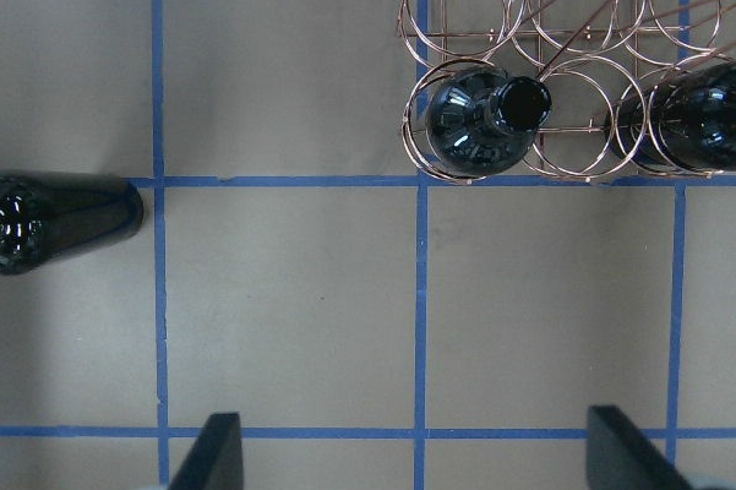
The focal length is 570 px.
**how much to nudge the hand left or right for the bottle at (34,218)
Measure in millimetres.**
left 232

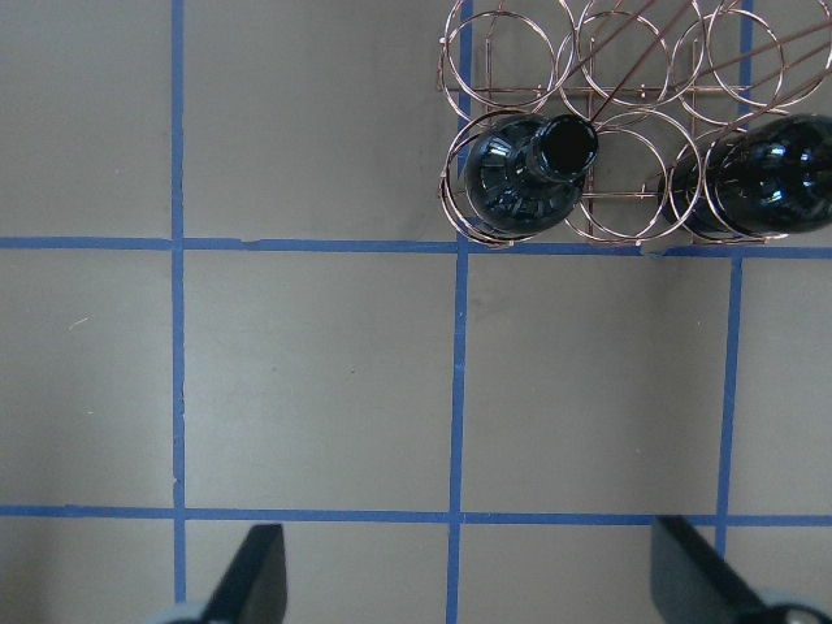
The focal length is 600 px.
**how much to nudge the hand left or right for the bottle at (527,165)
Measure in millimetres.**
right 40

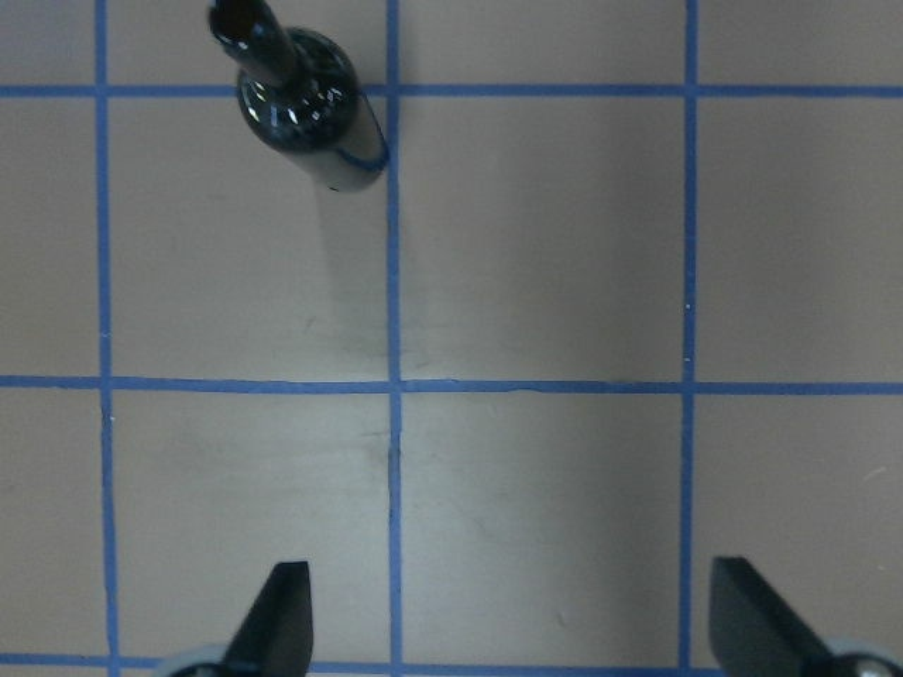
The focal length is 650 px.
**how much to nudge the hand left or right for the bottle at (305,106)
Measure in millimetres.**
left 90

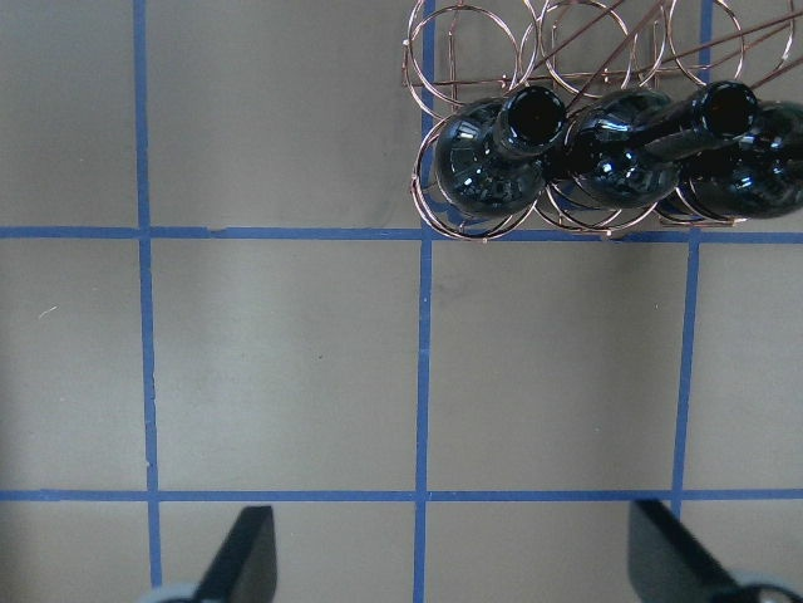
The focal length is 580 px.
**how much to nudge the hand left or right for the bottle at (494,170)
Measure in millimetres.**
right 36

